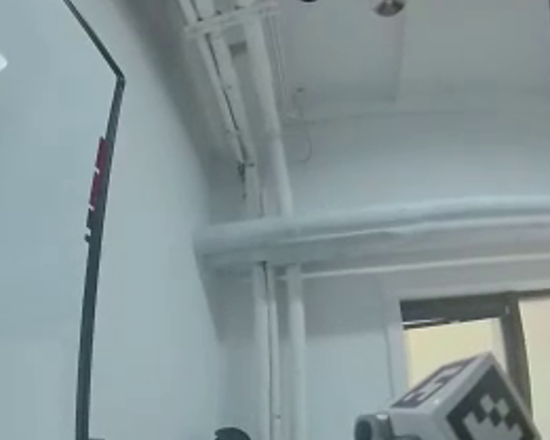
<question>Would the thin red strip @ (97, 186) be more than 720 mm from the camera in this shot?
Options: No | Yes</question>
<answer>No</answer>
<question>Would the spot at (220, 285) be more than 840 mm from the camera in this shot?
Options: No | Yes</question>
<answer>Yes</answer>
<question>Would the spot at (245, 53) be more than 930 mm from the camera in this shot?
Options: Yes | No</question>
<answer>Yes</answer>
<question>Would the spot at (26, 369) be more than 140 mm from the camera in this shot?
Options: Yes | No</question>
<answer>Yes</answer>
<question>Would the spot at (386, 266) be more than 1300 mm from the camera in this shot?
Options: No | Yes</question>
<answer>Yes</answer>
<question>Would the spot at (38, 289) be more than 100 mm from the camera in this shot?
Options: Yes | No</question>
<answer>Yes</answer>
